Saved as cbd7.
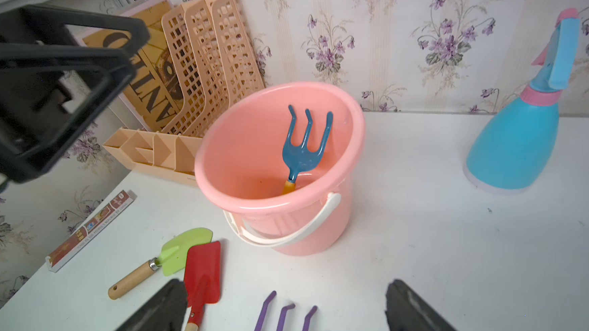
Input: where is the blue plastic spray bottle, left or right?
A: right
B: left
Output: A
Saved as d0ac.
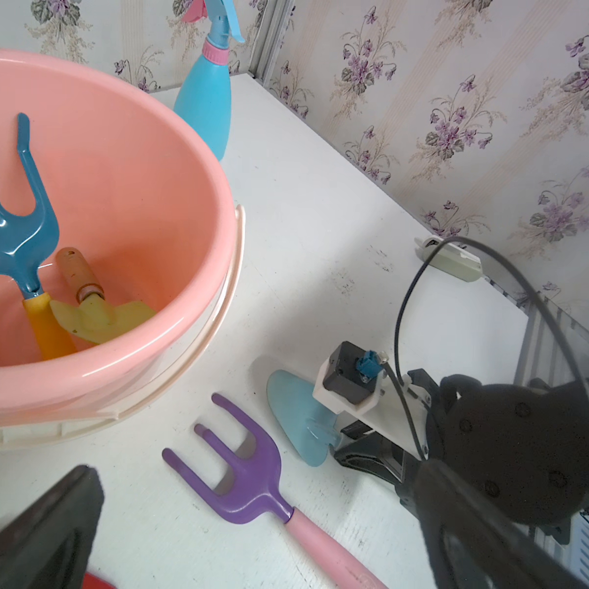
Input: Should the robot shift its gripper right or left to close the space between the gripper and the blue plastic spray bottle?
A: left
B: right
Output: A
